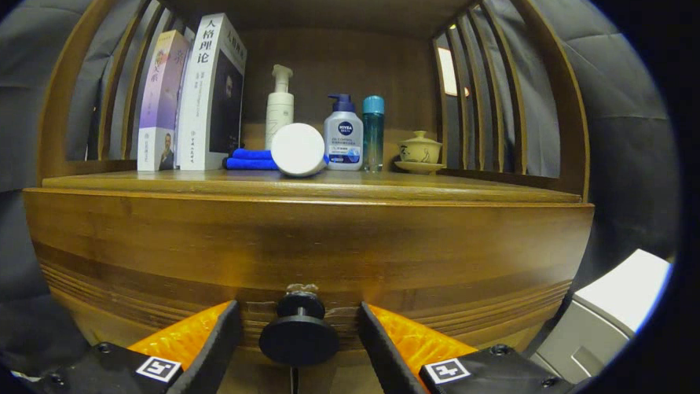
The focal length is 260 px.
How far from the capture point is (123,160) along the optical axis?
0.25 metres

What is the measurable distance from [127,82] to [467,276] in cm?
47.0

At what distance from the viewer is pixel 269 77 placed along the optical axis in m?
0.45

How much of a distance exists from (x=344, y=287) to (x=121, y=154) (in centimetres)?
35.2

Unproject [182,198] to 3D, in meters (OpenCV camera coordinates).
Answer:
(-0.094, 0.000, 0.124)

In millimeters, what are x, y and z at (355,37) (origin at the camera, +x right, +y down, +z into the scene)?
(29, -406, 470)

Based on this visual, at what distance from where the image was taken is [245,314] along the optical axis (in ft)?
0.45

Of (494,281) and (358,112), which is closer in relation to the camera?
(494,281)

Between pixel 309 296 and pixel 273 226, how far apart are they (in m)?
0.05

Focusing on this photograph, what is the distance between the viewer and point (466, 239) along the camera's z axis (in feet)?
0.50

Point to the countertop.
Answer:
(428,187)

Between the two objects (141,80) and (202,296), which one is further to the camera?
(141,80)

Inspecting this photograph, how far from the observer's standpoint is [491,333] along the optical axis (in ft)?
0.57

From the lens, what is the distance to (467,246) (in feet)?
0.51

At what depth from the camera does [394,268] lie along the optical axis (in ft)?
0.48

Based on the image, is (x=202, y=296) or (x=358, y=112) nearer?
(x=202, y=296)

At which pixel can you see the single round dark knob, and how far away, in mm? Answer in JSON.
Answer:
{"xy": [298, 337], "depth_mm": 107}

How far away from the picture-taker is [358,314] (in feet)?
0.47

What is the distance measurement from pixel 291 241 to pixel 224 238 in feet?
0.13
